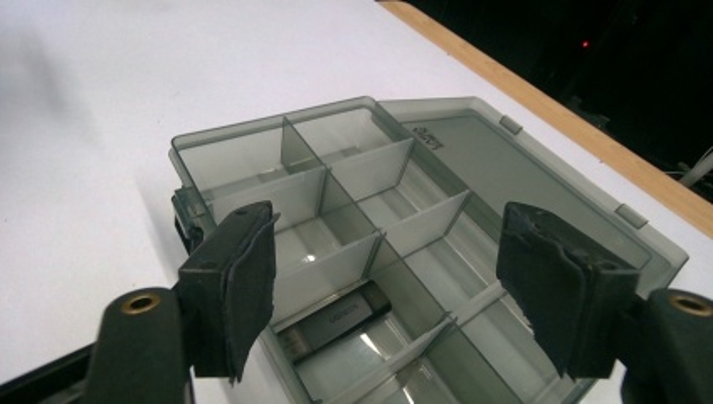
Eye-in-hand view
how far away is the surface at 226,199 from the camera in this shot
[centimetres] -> Estimated at 16.8 cm.
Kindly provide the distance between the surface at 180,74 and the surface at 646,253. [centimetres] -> Straight line: 37.5 cm.
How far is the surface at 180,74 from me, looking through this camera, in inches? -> Its depth is about 11.7 in.
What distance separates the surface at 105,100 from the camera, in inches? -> 10.2 in, roughly.
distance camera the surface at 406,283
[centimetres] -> It's about 16.4 cm away.
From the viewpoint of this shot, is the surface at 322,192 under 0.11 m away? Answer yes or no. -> no
